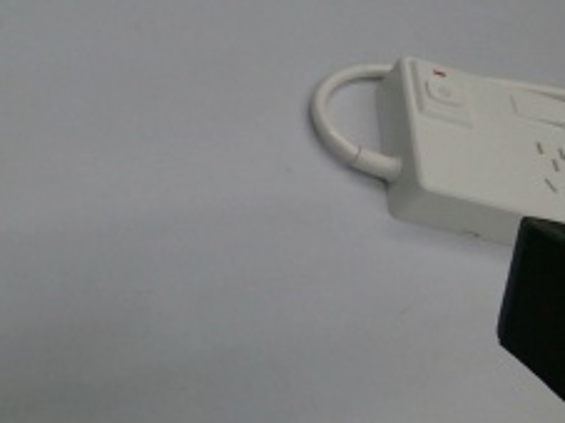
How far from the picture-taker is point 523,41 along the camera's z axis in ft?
1.270

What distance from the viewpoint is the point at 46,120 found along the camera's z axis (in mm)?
217

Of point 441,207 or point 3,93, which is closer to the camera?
point 3,93

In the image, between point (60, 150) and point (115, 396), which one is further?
point (60, 150)

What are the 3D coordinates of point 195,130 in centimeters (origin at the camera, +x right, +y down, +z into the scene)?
(-4.0, -3.7, 24.4)

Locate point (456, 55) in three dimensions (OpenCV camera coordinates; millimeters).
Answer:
(104, -95, 351)

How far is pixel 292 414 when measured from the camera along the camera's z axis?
0.191m

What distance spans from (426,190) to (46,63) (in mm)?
177

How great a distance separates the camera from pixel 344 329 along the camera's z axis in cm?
21.8

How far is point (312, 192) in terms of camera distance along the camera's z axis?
0.249m

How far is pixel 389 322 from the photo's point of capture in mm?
227

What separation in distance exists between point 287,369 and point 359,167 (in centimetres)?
10.6

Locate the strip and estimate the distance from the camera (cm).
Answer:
[548, 158], 28.1 cm

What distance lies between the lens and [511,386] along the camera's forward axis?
233 millimetres

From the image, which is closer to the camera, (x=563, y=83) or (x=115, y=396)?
(x=115, y=396)

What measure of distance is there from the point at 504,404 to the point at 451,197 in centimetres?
8.7

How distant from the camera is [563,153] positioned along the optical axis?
0.287m

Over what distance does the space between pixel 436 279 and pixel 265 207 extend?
0.271 feet
